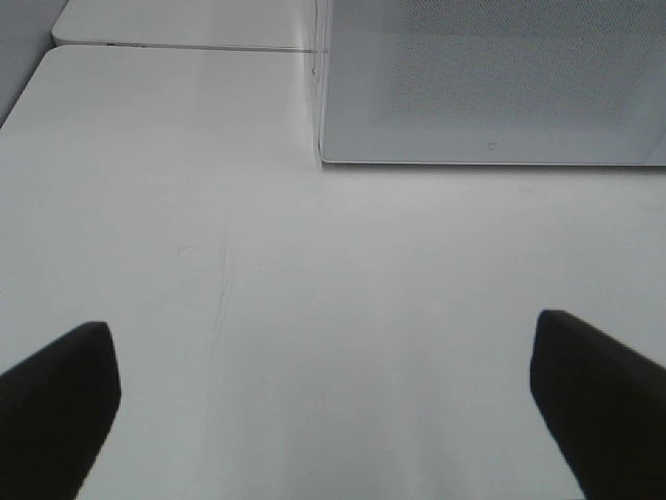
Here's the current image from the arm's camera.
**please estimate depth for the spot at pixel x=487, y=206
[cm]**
51.0 cm or so.

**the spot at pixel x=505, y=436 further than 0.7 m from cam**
no

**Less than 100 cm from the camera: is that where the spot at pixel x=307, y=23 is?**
yes

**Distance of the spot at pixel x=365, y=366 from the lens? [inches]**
Estimated at 15.4 in.

